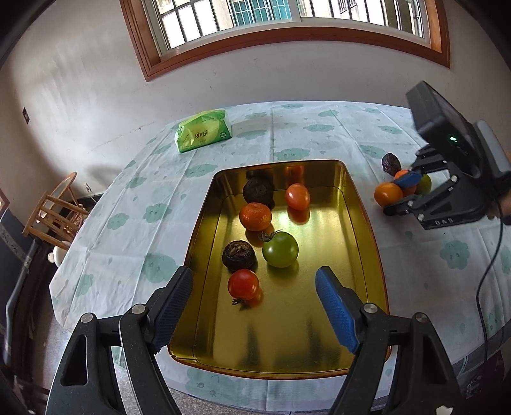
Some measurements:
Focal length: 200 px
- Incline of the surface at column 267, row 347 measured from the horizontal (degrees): 0
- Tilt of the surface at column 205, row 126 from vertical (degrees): 26
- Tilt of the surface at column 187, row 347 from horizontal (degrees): 87
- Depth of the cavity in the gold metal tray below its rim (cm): 4.4
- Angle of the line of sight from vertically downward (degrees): 45
